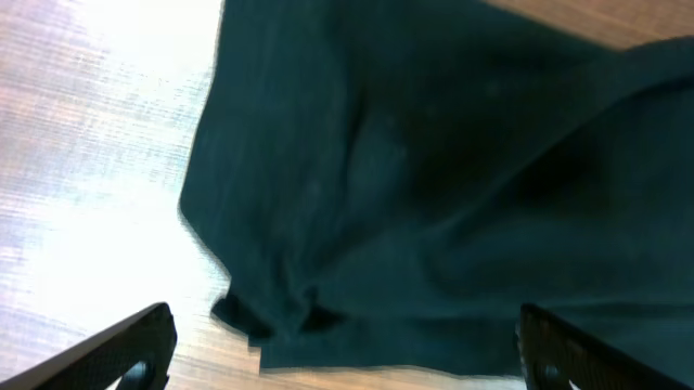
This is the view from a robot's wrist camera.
Prompt: From this vantage point, how far off is the dark cloth at pixel (439, 179)? Use millimeters.
Response: Approximately 148 millimeters

Prompt: Would you say the dark cloth at pixel (439, 179) is left or right of the gripper?
Response: Right

Prompt: Which direction along the image's vertical axis must the gripper shift to point at the dark cloth at pixel (439, 179)?
Response: Up

